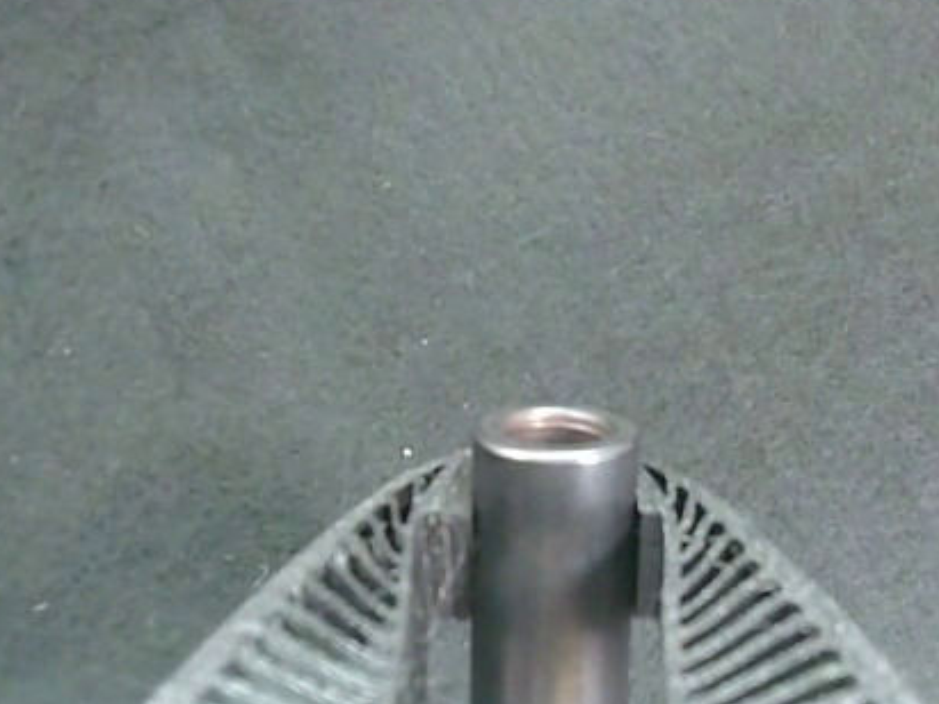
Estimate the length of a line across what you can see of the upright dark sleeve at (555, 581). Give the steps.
True size ≈ 1.9 cm
Opposite edges: (471, 581), (633, 581)
Size in pixels = 633 - 471 = 162 px
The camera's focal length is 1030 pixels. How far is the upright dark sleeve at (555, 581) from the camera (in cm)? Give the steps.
Depth = focal length · true size / size in pixels = 1030 · 1.9 / 162 = 12.1 cm
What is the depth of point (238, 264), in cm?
18.2
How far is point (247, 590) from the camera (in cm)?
16.1
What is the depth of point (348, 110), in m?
0.198
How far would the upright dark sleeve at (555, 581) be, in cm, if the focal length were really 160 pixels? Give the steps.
Depth = focal length · true size / size in pixels = 160 · 1.9 / 162 = 1.9 cm
